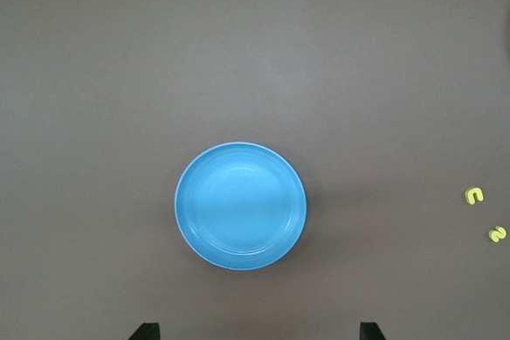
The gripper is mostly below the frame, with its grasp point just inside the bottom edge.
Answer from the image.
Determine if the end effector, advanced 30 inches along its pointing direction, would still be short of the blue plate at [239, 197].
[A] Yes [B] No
[B] No
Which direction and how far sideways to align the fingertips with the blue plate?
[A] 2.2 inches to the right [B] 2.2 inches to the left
[B] 2.2 inches to the left
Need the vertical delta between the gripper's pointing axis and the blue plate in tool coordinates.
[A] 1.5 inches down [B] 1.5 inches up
[B] 1.5 inches up
